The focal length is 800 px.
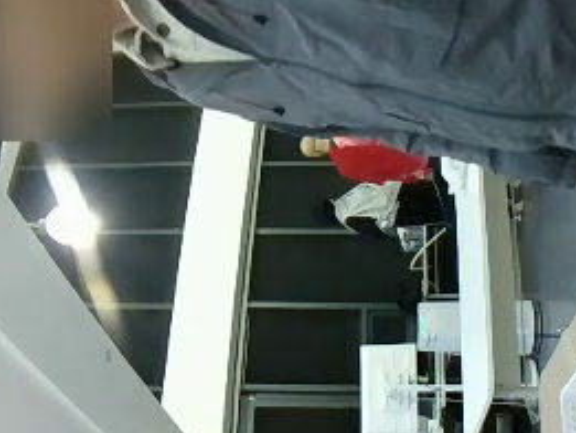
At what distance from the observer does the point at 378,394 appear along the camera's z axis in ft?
15.45

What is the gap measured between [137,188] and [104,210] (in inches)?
11.16

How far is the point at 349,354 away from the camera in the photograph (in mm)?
5593

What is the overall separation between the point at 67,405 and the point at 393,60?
115.75 inches

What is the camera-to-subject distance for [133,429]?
406.8 centimetres

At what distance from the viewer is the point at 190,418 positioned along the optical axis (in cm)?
521.5

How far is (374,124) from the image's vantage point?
0.89 metres

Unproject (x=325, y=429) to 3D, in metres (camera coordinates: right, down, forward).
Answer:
(0.245, 1.496, 5.472)

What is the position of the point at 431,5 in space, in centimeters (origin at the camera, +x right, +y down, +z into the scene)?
(12.9, -19.8, 71.7)

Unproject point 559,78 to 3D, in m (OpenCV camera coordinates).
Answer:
(0.264, -0.140, 0.747)

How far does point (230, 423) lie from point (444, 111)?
484.8 cm

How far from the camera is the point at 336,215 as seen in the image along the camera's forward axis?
5770mm

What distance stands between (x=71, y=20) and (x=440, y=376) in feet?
13.52

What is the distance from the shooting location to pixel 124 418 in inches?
155.68

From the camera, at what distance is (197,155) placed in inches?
222.38

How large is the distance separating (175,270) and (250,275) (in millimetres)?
571

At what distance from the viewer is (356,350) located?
5.60 metres
